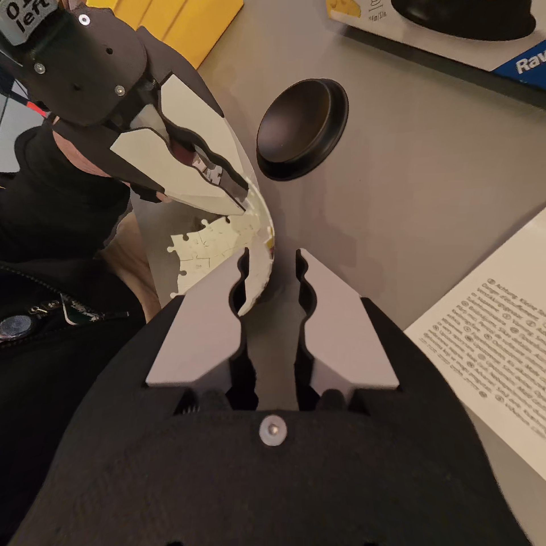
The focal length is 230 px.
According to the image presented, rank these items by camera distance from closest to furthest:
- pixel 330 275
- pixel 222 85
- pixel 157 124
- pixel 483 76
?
pixel 330 275
pixel 483 76
pixel 157 124
pixel 222 85

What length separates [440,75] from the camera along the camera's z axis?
14.5cm

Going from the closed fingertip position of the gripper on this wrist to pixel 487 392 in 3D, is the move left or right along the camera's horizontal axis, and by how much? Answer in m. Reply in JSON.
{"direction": "right", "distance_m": 0.103}

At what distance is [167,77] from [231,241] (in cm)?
12.2

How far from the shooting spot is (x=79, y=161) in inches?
7.80

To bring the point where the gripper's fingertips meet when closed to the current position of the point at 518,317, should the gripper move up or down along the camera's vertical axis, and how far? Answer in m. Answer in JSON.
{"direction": "down", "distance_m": 0.036}

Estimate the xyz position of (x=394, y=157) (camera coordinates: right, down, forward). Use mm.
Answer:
(81, -77, 154)

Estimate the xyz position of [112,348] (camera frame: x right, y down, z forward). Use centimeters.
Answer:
(-18.8, 8.8, 26.9)

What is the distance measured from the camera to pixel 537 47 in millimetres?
99

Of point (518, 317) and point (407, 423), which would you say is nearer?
point (407, 423)

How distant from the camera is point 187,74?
15.5cm

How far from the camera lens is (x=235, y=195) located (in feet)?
0.787

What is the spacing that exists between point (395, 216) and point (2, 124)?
460.8 cm

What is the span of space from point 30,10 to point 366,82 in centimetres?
20.5

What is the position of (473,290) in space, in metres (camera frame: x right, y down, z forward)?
(0.104, 0.009, 0.119)

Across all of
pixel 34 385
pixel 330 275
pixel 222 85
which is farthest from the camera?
pixel 222 85

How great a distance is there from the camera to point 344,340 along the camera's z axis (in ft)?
0.247

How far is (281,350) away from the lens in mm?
179

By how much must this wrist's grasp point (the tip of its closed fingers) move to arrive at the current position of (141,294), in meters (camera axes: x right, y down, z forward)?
(-0.192, 0.046, 0.182)

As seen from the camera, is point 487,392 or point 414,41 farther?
point 414,41

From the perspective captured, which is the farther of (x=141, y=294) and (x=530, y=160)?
(x=141, y=294)

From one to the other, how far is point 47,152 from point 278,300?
0.268 m

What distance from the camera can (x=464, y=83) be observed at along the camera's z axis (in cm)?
13.7

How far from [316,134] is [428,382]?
0.592 feet

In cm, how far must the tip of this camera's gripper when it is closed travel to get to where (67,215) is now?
29.4

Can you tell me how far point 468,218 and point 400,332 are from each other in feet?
0.307

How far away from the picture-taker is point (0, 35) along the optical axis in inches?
4.66
